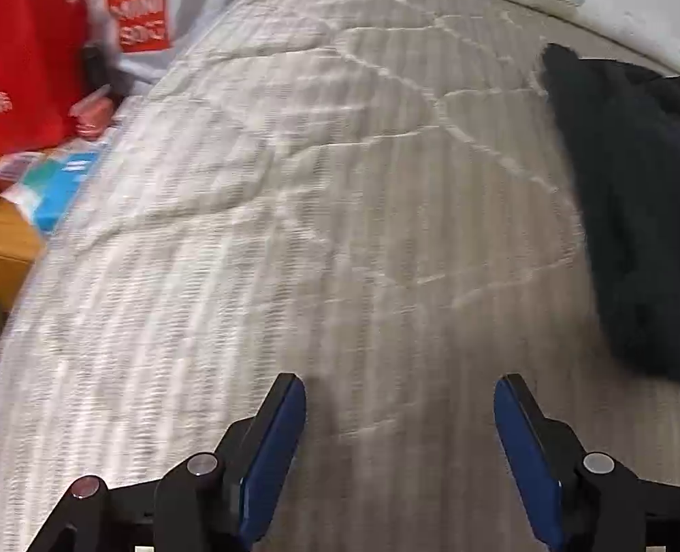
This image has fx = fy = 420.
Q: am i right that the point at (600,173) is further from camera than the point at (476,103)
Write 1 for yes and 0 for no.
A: 0
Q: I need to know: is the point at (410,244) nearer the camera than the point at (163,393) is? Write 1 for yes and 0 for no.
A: 0
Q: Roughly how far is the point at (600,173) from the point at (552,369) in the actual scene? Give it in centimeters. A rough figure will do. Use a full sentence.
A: The Euclidean distance from the point at (600,173) to the point at (552,369) measures 13 cm.
